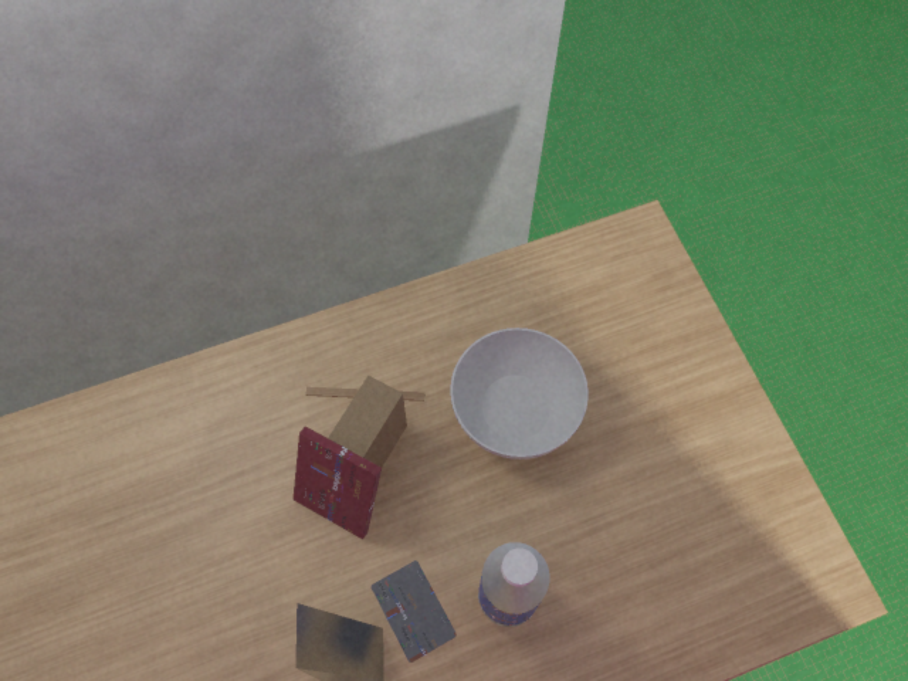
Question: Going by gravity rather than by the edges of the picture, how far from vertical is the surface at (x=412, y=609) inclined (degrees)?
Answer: 90

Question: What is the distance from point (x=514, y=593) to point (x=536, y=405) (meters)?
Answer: 0.262

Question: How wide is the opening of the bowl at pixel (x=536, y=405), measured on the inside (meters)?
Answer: 0.140

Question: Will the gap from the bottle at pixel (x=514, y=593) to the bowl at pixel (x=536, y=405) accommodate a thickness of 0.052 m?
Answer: Yep

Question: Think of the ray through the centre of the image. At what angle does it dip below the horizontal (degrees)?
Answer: 66

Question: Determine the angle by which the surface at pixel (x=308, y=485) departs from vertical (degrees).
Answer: 21

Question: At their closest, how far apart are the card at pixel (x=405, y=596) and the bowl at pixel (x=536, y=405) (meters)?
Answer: 0.133

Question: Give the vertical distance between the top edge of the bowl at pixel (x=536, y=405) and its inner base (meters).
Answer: 0.050

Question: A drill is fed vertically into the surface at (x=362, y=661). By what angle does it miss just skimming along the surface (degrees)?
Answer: 16

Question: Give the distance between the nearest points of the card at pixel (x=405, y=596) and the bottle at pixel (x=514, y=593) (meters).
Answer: 0.033

